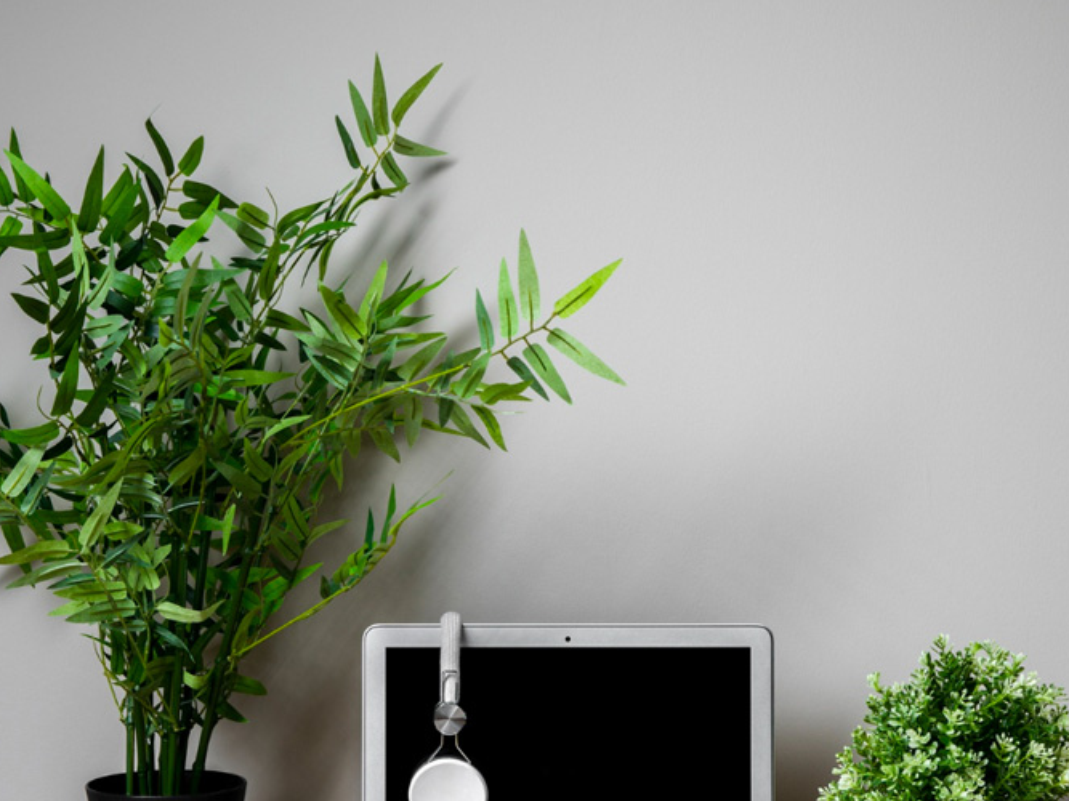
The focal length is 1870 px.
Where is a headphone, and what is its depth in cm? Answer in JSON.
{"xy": [443, 771], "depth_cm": 145.4}
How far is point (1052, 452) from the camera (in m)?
1.609
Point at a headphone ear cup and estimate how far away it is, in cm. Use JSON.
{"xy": [447, 795], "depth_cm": 145.4}
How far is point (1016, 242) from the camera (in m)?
1.601
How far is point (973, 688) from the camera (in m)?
1.450
